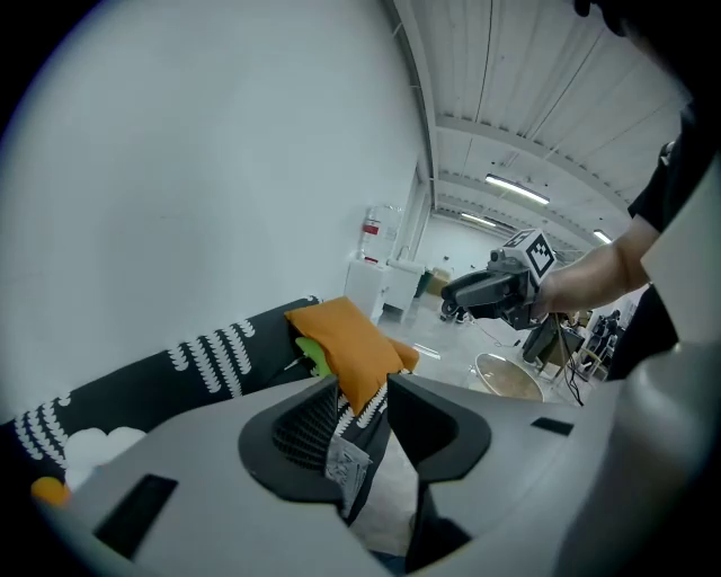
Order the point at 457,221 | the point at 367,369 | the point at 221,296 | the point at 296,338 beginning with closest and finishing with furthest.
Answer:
the point at 221,296, the point at 367,369, the point at 296,338, the point at 457,221

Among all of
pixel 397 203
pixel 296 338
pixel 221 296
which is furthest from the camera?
pixel 397 203

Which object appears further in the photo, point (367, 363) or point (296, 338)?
point (296, 338)

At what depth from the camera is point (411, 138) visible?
5.475ft

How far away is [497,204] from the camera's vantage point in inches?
135.49

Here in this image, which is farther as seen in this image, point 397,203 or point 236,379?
point 397,203

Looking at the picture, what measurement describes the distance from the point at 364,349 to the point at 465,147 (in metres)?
3.389

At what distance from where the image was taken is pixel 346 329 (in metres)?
0.736

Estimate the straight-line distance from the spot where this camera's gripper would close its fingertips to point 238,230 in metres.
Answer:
0.617

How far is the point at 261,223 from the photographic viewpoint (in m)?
0.558

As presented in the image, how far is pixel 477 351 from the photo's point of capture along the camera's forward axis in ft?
7.171

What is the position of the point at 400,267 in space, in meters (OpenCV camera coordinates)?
(0.567, -0.328, 2.350)

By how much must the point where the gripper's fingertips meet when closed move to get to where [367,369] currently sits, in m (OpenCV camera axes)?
(0.023, 0.260, 0.538)

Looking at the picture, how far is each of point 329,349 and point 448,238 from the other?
19.136ft

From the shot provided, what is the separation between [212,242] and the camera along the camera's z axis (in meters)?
0.419

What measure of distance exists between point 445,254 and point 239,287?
5.895 m

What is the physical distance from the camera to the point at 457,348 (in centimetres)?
215.0

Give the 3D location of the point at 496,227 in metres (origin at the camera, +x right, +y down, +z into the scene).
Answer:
(4.366, -2.055, 4.441)

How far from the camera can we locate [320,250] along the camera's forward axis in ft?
3.077

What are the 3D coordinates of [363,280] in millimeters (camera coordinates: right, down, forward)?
(25, -85, 1319)

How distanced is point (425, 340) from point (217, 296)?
226.5cm

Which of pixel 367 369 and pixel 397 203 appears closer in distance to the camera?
pixel 367 369

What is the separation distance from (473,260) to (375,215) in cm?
517.9

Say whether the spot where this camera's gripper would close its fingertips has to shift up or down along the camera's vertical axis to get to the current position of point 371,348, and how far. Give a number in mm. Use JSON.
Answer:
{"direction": "down", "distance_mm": 203}

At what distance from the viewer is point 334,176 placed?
2.651 ft

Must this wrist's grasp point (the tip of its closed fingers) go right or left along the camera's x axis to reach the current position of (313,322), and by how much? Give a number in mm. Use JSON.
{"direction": "left", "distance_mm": 207}

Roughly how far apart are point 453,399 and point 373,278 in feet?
4.035
